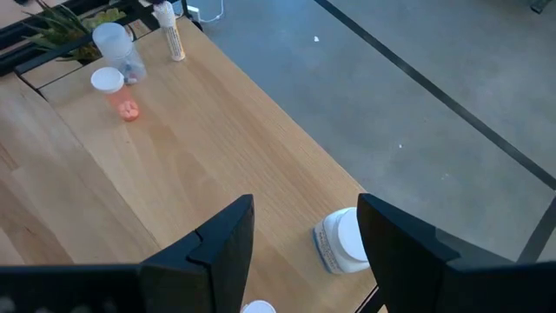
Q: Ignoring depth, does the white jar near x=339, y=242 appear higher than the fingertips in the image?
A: no
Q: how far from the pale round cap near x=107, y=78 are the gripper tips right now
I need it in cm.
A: roughly 25.0 centimetres
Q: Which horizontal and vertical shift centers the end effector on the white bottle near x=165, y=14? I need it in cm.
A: 13.5 centimetres to the left, 9.3 centimetres up
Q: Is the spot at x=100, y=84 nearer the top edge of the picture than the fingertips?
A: yes
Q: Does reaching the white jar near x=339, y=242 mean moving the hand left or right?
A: right
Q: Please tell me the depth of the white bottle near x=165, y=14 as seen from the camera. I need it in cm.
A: roughly 29.3 centimetres
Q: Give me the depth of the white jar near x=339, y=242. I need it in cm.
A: roughly 21.0 centimetres
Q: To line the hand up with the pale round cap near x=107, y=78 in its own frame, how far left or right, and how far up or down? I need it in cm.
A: 17.6 centimetres to the left, 3.3 centimetres up
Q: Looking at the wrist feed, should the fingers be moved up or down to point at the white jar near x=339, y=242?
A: down
